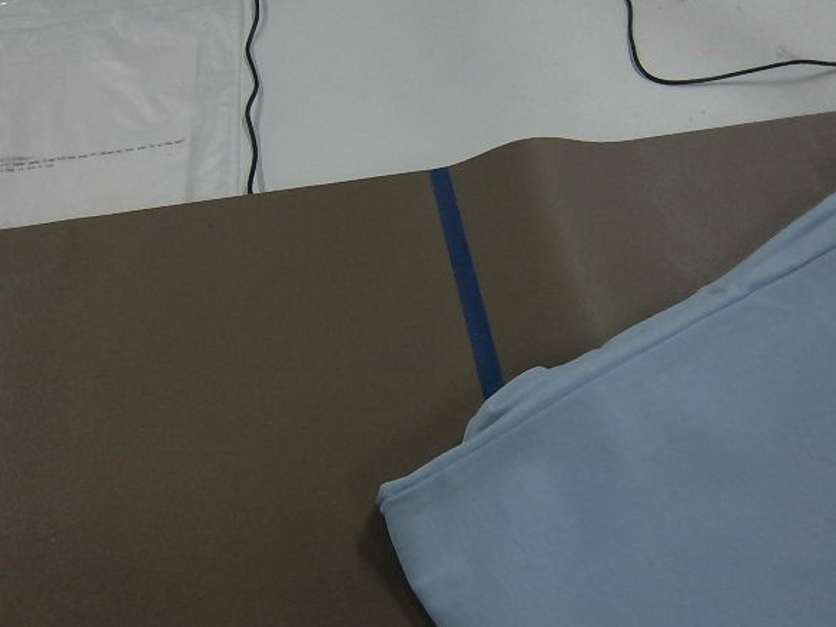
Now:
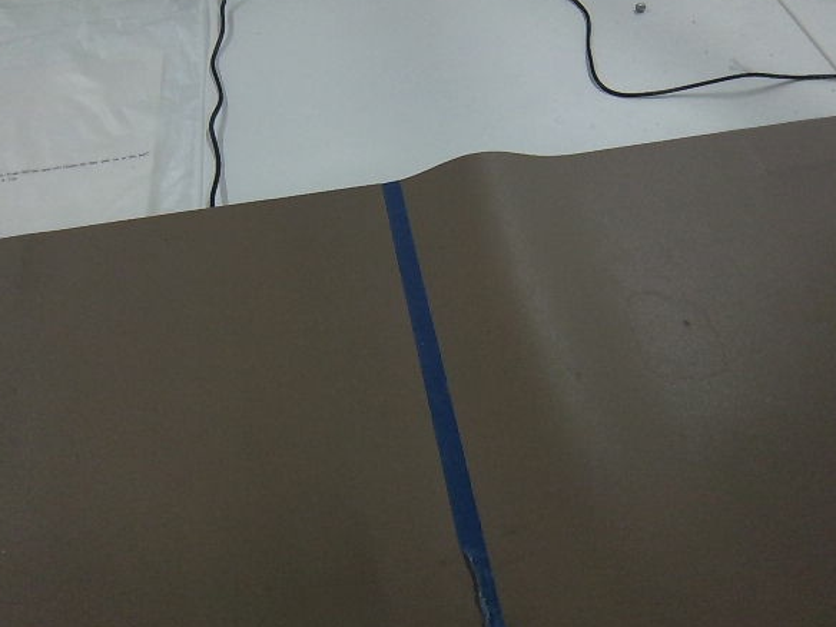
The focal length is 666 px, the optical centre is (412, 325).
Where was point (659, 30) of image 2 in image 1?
[703, 16]
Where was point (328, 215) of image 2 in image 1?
[375, 202]
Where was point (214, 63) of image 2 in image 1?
[248, 50]
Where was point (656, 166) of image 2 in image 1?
[713, 153]
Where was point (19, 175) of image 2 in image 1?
[55, 161]
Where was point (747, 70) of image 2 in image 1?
[796, 58]
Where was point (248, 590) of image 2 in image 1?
[301, 583]
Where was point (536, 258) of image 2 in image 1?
[590, 247]
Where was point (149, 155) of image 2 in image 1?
[185, 142]
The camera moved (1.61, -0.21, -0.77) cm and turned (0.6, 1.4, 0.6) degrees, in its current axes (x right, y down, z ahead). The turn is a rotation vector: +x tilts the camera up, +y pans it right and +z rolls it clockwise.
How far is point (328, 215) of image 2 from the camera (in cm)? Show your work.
Same point in image 1: (375, 202)
Lens distortion: small
With the camera's turn undone = (375, 202) rotated by (-0.6, -1.4, -0.6) degrees = (357, 209)
Disparity in x = 357 − 328 = 29 px
Pixels from centre = 357 − 412 = -55 px
Depth = (focal length × move right − pixels from centre × move ahead) / disparity = (666 × 1.61 − (-55) × (-0.77)) / 29 = (1072.26 − 42.35) / 29 = 1029.91 / 29 = 35.5 cm
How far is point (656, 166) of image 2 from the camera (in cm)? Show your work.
Same point in image 1: (713, 153)
Lens distortion: small
With the camera's turn undone = (713, 153) rotated by (-0.6, -1.4, -0.6) degrees = (691, 159)
Disparity in x = 691 − 656 = 35 px
Pixels from centre = 691 − 412 = 279 px
Depth = (focal length × move right − pixels from centre × move ahead) / disparity = (666 × 1.61 − 279 × (-0.77)) / 35 = (1072.26 − (-214.83)) / 35 = 1287.09 / 35 = 36.8 cm
